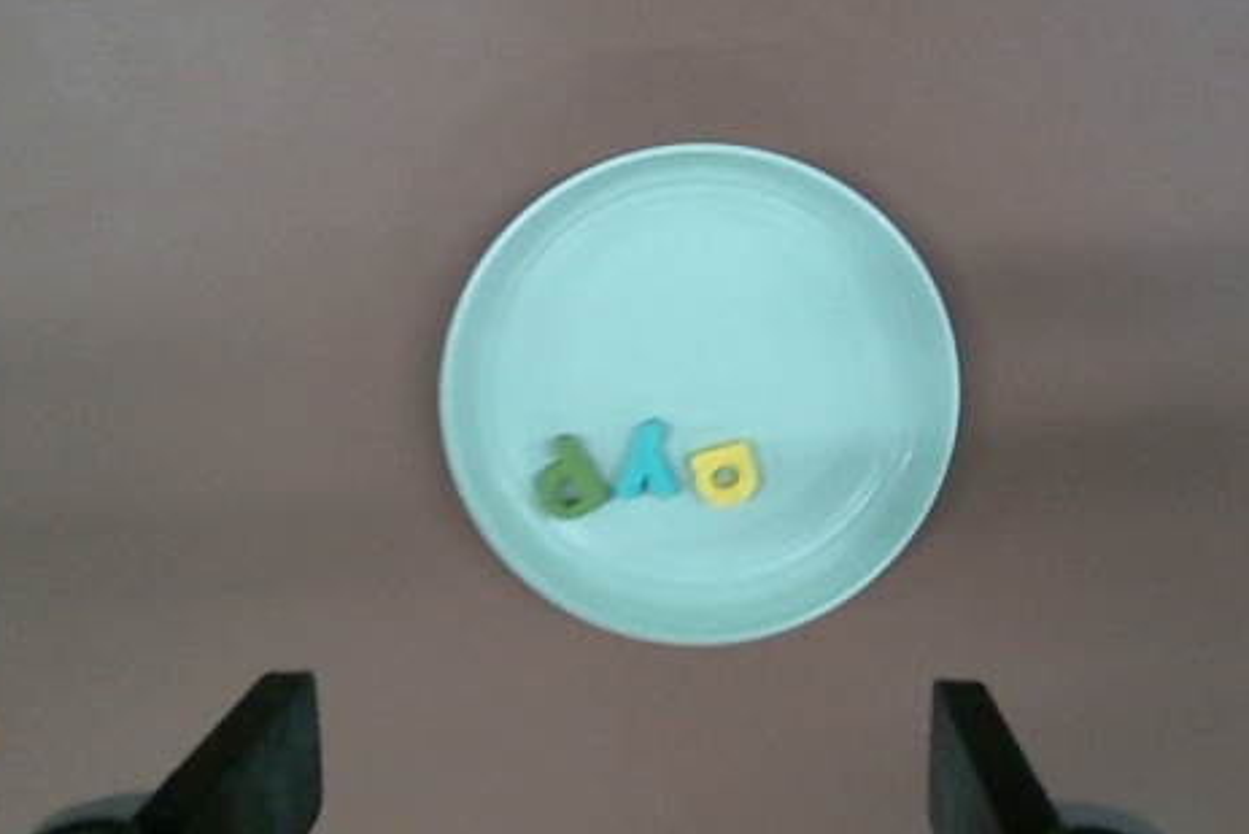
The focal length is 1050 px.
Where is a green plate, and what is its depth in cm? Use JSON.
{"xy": [727, 265], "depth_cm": 40.7}
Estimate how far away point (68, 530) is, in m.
0.436
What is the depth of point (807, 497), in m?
0.428
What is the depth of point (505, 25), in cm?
39.7
